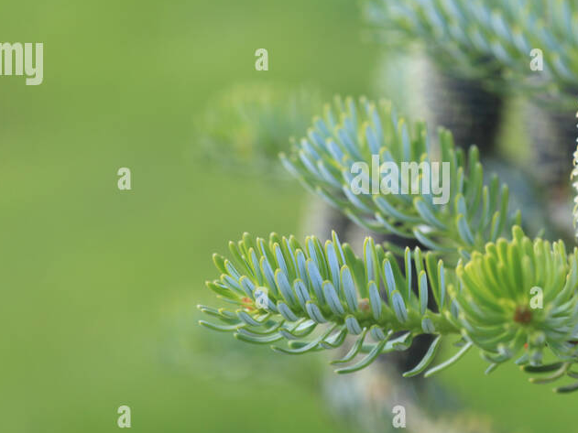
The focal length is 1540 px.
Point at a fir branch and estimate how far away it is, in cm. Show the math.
Position in the image: (327, 297)
Edge pixels: (210, 287), (443, 302)
Apparent size = √((443 - 210)² + (302 - 287)²) = 233 px
Real size ≈ 4.6 cm
Depth = focal length · real size / apparent size = 1540 · 4.6 / 233 = 30.4 cm
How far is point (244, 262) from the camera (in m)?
0.30
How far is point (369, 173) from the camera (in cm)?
33.7
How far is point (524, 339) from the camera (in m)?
0.28
